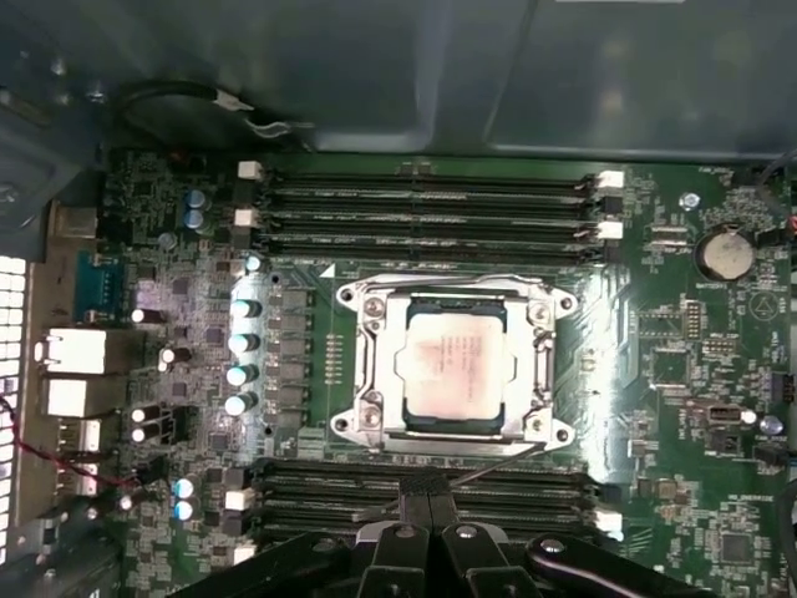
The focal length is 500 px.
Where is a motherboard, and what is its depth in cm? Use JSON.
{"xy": [358, 320], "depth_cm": 21.4}
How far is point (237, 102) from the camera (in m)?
0.178
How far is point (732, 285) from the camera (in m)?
0.210
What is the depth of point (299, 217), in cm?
21.6
